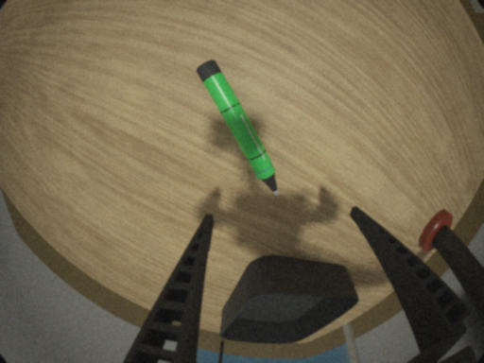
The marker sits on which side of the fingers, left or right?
left
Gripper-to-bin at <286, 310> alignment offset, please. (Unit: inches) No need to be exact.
right 2; down 12
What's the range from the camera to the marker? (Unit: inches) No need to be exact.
6
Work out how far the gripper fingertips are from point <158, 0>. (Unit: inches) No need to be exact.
9
